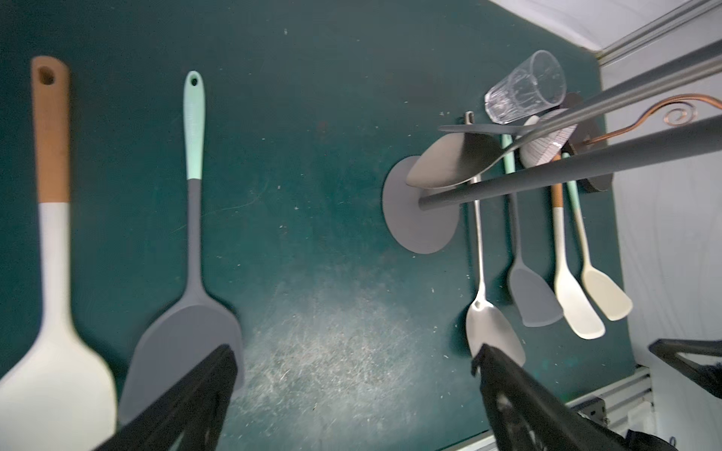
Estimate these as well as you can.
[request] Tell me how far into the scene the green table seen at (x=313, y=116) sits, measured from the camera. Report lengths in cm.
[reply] approx. 32.7 centimeters
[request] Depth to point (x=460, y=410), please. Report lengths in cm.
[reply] approx. 37.5 centimeters
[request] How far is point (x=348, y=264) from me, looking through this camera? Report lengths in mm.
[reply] approx. 328 millimeters
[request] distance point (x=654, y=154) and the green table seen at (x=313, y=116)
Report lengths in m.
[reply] approx. 0.309 meters
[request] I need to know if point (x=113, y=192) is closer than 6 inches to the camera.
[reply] nope
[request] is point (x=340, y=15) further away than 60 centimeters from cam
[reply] nope
